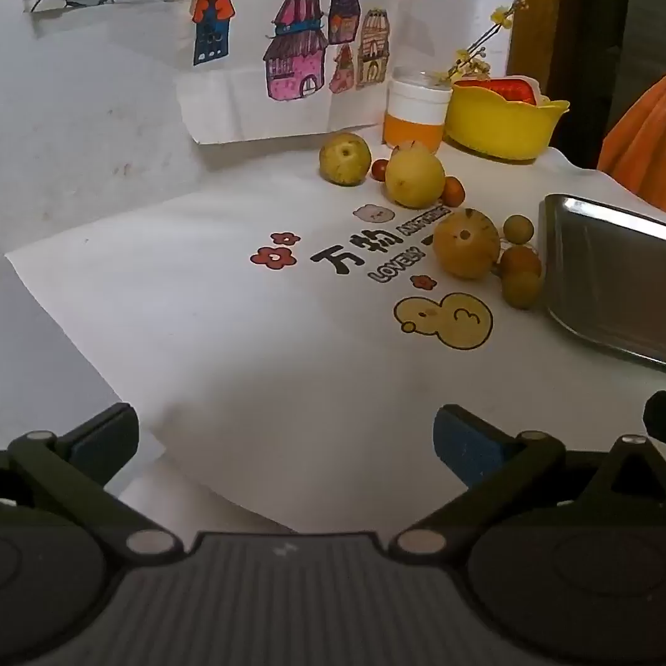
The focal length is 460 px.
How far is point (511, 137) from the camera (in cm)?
55.2
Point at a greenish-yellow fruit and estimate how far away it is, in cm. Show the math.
Position in the image: (345, 158)
Endpoints: (345, 131), (345, 186)
Span in the image = 186 − 131 = 55 px
Physical span ≈ 5.4 cm
Distance from the camera = focal length × physical span ÷ span in the image = 460 × 5.4 ÷ 55 = 45.2 cm
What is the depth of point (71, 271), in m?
0.294
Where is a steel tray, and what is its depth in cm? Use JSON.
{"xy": [638, 287], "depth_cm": 32.9}
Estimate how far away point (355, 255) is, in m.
0.338
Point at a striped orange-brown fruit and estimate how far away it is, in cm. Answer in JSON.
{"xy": [467, 244], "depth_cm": 30.2}
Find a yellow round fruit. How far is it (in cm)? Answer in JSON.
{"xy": [414, 176], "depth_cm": 39.3}
